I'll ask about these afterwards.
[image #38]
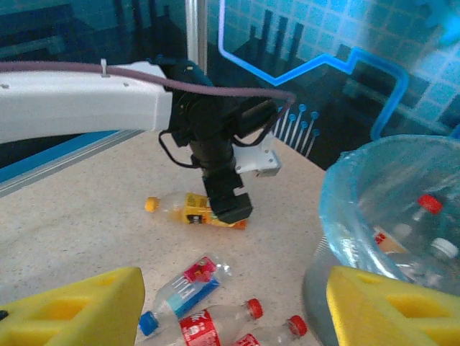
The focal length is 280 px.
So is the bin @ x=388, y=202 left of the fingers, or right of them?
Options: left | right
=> right
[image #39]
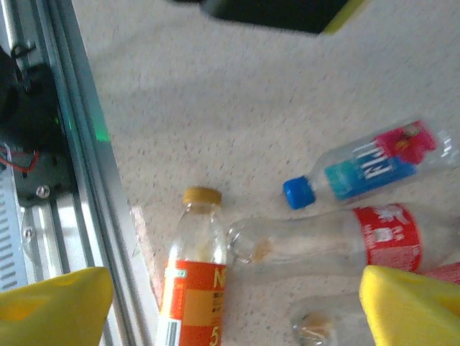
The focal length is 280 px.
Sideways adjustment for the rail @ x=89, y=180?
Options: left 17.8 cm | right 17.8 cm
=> left 17.8 cm
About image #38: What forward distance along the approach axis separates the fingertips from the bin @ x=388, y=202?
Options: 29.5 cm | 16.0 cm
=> 29.5 cm
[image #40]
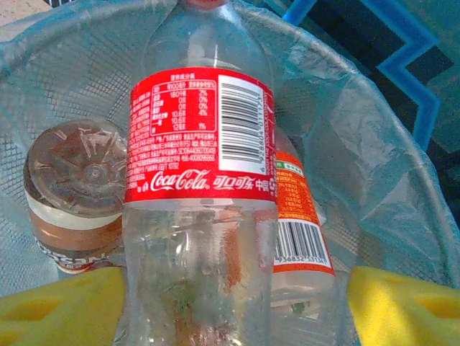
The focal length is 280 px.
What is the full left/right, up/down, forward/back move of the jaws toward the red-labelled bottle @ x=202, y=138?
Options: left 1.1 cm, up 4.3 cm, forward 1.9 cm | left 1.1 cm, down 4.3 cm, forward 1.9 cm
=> left 1.1 cm, up 4.3 cm, forward 1.9 cm
